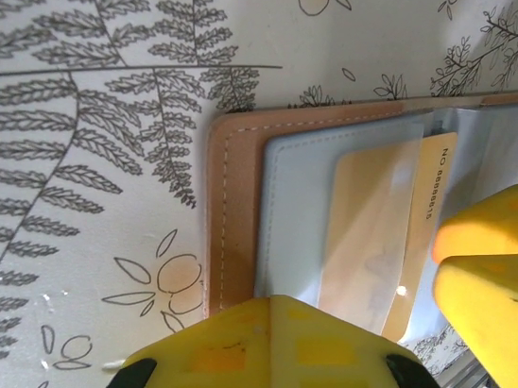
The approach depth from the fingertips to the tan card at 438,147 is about 3.9 centimeters.
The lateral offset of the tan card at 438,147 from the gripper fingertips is 5.3 centimeters right.
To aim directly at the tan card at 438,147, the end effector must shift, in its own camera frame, up.
